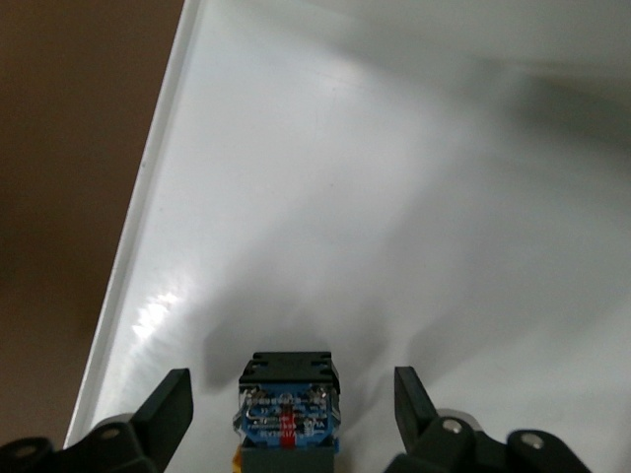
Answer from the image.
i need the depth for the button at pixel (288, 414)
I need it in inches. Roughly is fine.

5

